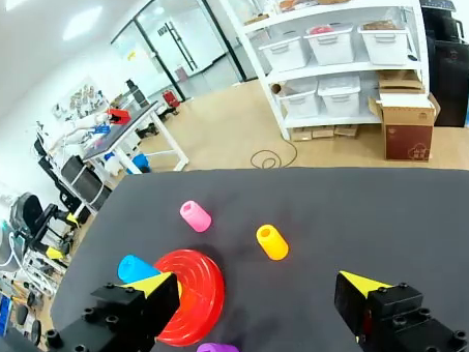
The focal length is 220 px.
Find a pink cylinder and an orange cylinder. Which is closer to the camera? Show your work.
Pink cylinder: pixel (195, 215), depth: about 39.0 cm
Orange cylinder: pixel (268, 236), depth: about 29.0 cm
Compare the depths: 29.0 < 39.0
Answer: orange cylinder
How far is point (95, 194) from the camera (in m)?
1.268
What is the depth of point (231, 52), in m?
2.885
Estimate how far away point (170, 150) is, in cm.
241.4
